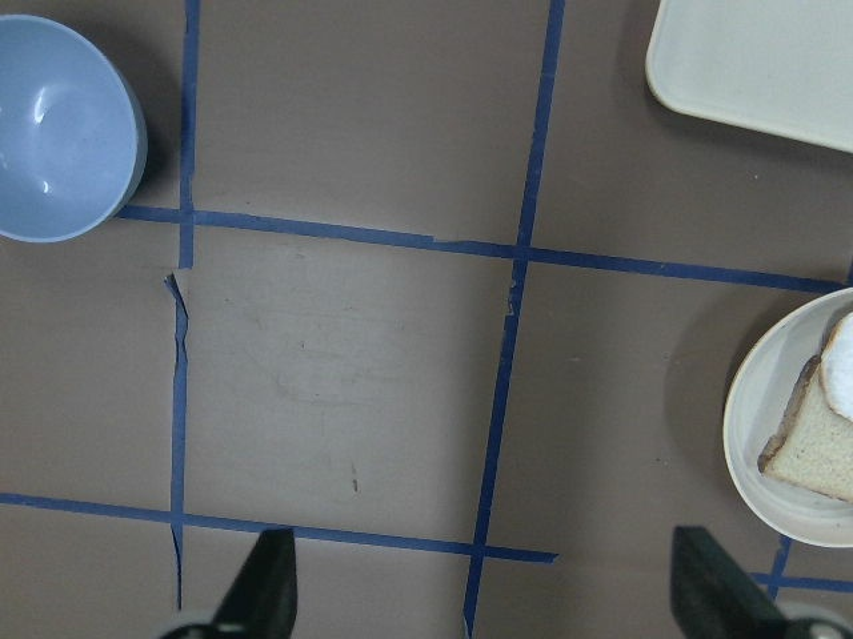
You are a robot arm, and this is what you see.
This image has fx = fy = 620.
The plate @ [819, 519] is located 43 centimetres from the end effector's fingertips.
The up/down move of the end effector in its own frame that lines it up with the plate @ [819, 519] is 13 centimetres down.
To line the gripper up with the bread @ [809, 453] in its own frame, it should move 26 centimetres right and 7 centimetres down.
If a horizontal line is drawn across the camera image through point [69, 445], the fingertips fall below it.
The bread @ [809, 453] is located 40 centimetres from the end effector's fingertips.
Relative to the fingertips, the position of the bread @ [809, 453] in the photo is higher.
